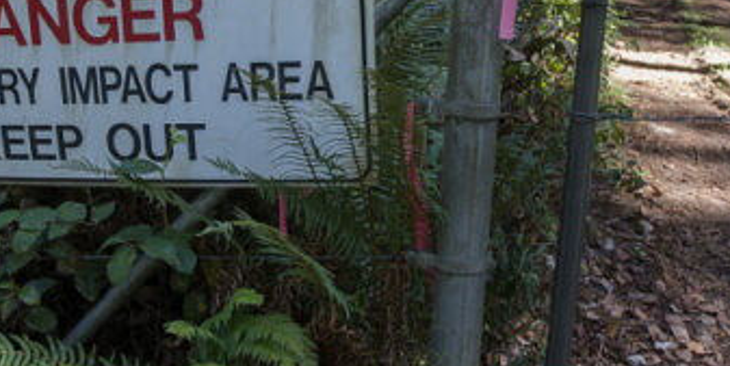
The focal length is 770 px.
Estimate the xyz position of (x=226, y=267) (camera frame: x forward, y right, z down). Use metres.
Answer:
(2.32, -0.42, 0.25)

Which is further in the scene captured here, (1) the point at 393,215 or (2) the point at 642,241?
(2) the point at 642,241

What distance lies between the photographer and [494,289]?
269 cm

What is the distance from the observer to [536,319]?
306cm

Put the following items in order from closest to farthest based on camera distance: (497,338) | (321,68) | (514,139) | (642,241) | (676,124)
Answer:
1. (321,68)
2. (497,338)
3. (514,139)
4. (642,241)
5. (676,124)

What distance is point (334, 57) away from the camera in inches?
76.0

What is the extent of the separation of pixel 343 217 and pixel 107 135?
72 centimetres

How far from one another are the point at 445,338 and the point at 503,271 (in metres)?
0.69

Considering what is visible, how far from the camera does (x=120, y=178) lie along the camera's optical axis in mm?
2080

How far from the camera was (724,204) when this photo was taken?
5232mm

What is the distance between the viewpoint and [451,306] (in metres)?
2.04

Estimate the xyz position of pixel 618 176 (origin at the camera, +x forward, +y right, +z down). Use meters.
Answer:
(5.00, 1.64, -0.05)

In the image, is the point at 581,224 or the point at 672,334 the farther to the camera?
the point at 672,334

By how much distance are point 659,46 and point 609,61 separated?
2.75m

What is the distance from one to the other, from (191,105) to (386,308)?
792 millimetres

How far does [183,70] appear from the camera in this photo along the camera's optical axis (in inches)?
80.9

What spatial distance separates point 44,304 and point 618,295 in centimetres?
274

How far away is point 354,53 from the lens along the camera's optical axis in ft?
6.28

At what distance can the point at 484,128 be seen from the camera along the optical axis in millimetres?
1903

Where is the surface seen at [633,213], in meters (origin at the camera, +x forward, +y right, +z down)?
(4.84, 1.67, 0.18)

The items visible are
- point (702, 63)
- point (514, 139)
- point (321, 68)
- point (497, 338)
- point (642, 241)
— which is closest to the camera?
point (321, 68)

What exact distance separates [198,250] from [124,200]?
32cm

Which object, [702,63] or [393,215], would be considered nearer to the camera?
[393,215]
